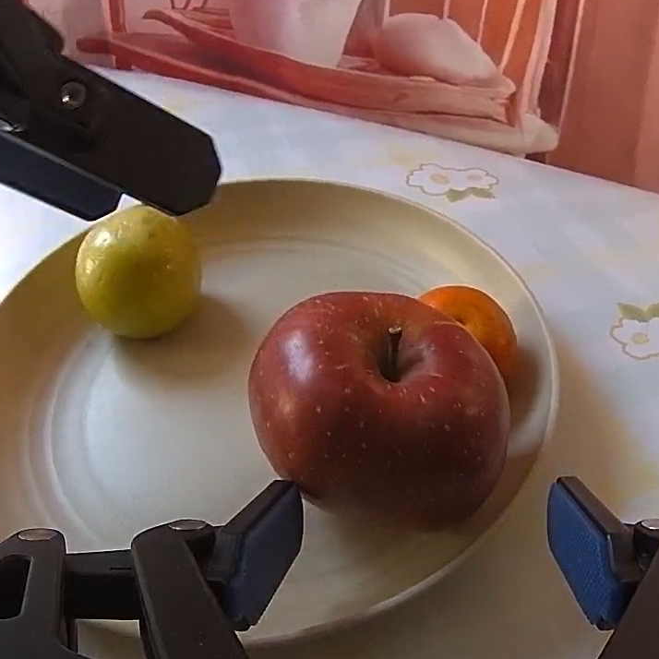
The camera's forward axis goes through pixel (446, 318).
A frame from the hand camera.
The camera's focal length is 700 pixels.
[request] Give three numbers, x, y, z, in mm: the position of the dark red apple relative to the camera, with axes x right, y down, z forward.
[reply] -11, 17, 156
